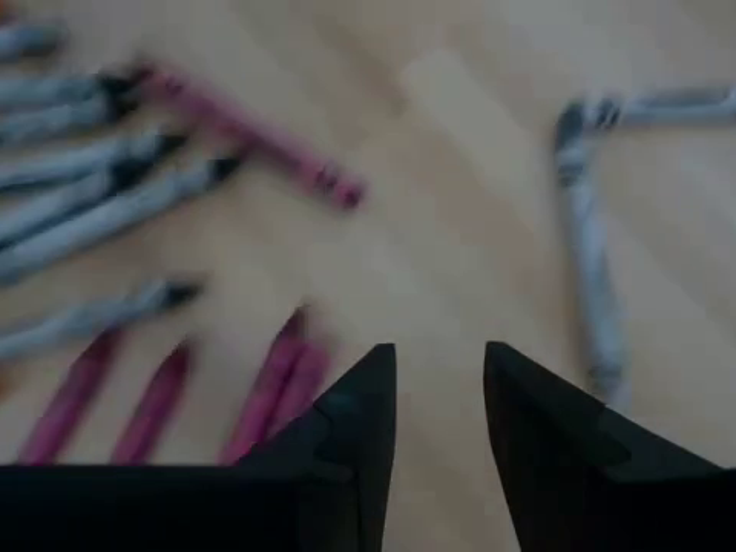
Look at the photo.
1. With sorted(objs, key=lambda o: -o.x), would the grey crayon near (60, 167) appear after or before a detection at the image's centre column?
After
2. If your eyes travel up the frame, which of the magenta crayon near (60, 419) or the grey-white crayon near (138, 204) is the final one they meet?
The grey-white crayon
